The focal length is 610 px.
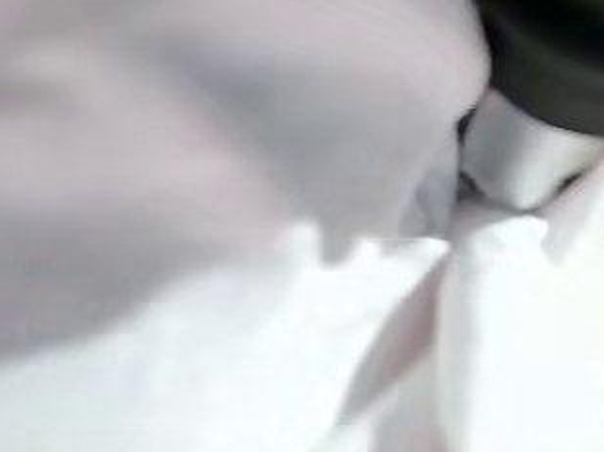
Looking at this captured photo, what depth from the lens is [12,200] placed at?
84mm

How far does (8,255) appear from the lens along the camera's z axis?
85 mm

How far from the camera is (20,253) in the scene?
0.09 metres

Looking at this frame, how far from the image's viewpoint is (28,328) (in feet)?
0.28

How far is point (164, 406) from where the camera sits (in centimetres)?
9.2

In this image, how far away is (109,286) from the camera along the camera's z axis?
8.9cm

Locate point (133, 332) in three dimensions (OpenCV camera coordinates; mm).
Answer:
(-25, 15, 89)

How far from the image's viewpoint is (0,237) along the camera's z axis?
0.08 metres

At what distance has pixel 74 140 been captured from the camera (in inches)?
3.32

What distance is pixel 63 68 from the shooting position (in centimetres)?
8.4
